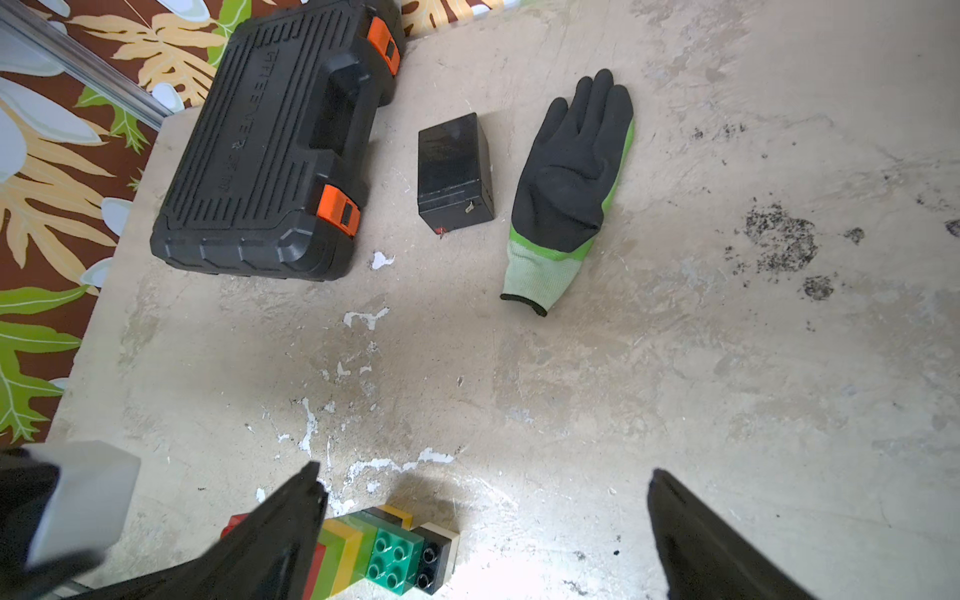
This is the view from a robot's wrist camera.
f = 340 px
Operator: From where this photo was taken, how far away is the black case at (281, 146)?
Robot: roughly 15.5 inches
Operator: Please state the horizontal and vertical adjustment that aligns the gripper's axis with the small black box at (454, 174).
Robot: left 1.0 inches and up 1.6 inches
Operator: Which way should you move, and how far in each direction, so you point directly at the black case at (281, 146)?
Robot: left 9.2 inches and up 2.4 inches
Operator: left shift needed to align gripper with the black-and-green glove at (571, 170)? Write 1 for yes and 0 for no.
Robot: 0
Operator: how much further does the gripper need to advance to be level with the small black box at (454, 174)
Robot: roughly 11.6 inches
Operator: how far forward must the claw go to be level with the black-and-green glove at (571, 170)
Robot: roughly 11.3 inches
